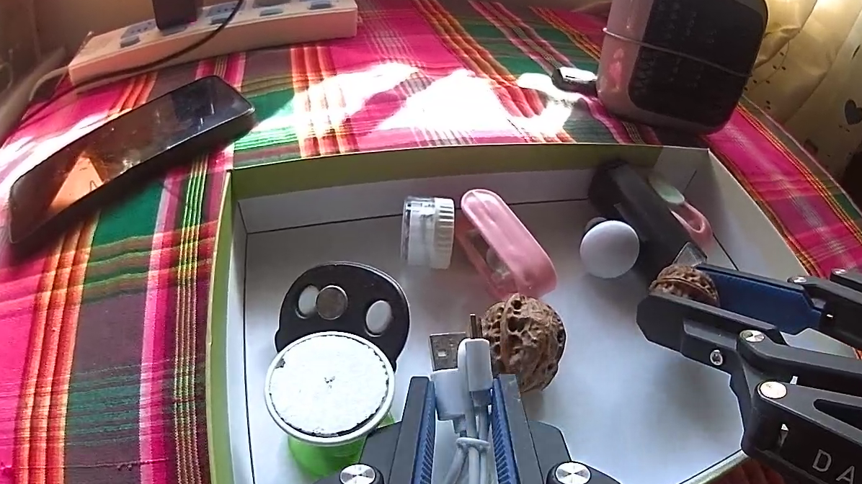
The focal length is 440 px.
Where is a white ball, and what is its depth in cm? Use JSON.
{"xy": [610, 245], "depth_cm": 17.6}
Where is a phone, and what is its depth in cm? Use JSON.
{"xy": [198, 116], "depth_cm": 21.0}
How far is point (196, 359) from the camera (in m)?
0.139
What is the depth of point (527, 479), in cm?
7.8
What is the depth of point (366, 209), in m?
0.183
